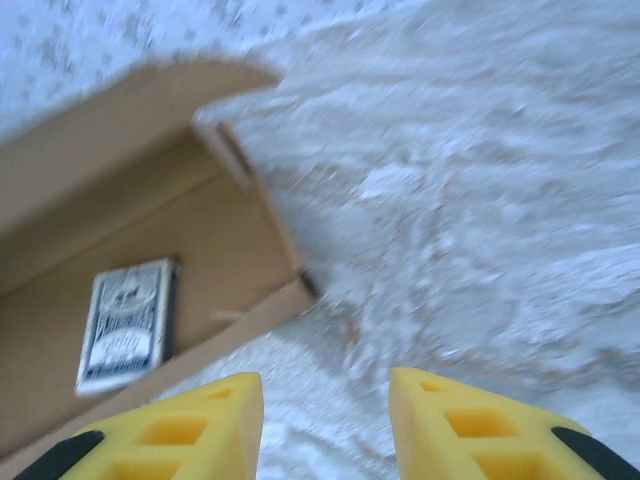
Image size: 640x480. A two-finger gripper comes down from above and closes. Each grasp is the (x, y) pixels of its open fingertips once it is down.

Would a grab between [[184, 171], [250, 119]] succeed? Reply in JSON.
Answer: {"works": true}

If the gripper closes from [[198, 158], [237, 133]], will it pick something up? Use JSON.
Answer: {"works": true}

